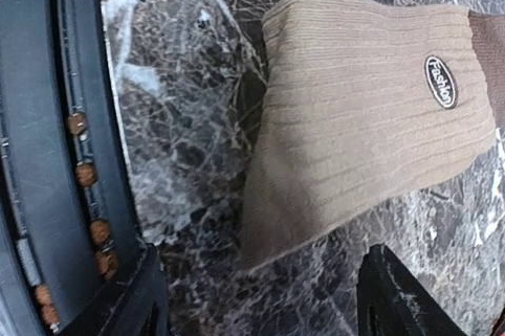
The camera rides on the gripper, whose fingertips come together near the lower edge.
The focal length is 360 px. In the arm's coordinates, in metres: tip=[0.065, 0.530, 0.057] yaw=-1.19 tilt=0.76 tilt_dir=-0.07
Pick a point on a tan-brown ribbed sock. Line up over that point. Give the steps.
Tan-brown ribbed sock: pixel (381, 107)
Where the gripper would land: (222, 292)
Offset right in the picture ≈ 0.062 m
Offset up in the picture ≈ 0.075 m
Picture right, in the arm's axes = (cos(yaw), sin(yaw)) = (cos(-1.19), sin(-1.19)) = (0.372, -0.928)
Picture up, in the arm's axes = (-sin(yaw), cos(yaw)) = (0.928, 0.372)
Move = offset right × picture right + offset up × picture up = 0.062 × (0.372, -0.928) + 0.075 × (0.928, 0.372) = (0.093, -0.030) m
New position = tip + move = (0.065, 0.530) + (0.093, -0.030) = (0.158, 0.500) m
Distance to move = √(0.093² + (-0.030)²) = 0.098 m
Already lined up (within 0.02 m)? 0.098 ≥ 0.02, so no
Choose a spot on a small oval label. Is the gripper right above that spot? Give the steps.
Small oval label: pixel (438, 74)
Where the gripper would land: (222, 292)
Offset right in the picture ≈ 0.107 m
Offset up in the picture ≈ 0.100 m
Picture right, in the arm's axes = (cos(yaw), sin(yaw)) = (cos(-1.19), sin(-1.19)) = (0.372, -0.928)
Picture up, in the arm's axes = (-sin(yaw), cos(yaw)) = (0.928, 0.372)
Move = offset right × picture right + offset up × picture up = 0.107 × (0.372, -0.928) + 0.100 × (0.928, 0.372) = (0.133, -0.062) m
New position = tip + move = (0.065, 0.530) + (0.133, -0.062) = (0.198, 0.468) m
Distance to move = √(0.133² + (-0.062)²) = 0.147 m
Lined up (within 0.02 m)? 0.147 ≥ 0.02, so no
